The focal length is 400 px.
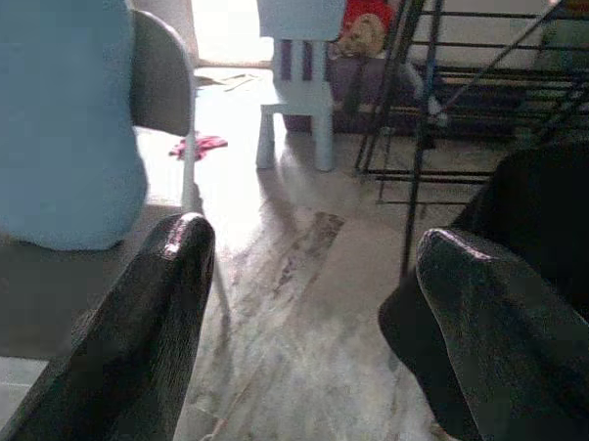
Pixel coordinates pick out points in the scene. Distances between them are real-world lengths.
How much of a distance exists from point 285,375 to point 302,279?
28.6cm

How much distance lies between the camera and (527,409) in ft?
0.200

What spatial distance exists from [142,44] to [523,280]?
0.668m

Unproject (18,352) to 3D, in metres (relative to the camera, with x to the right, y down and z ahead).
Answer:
(-0.340, 0.163, 0.489)

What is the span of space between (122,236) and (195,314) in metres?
0.617

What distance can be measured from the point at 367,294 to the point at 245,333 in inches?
13.26

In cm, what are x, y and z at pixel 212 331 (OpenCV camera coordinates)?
(-19.7, 26.9, 96.1)

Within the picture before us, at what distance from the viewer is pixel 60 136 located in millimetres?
565

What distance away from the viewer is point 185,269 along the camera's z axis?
0.244 ft

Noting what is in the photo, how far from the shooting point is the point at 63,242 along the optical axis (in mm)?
618

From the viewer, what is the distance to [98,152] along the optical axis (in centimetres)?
57.3

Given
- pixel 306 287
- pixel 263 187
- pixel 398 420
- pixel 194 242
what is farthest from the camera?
pixel 263 187

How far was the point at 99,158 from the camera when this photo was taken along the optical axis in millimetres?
576

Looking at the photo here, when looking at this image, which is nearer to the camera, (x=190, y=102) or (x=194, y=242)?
(x=194, y=242)

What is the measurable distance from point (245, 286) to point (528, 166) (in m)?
0.828

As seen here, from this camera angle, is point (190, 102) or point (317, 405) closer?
point (190, 102)

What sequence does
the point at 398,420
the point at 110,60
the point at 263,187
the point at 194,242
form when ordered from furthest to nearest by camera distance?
1. the point at 263,187
2. the point at 398,420
3. the point at 110,60
4. the point at 194,242

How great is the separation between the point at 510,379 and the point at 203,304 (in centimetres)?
6.3

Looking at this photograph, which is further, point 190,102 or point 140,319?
point 190,102

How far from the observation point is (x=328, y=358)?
91.7 centimetres

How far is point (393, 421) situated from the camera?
0.811 metres

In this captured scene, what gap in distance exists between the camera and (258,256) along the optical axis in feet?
3.813

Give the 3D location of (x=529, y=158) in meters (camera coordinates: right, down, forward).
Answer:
(0.208, -0.055, 0.351)
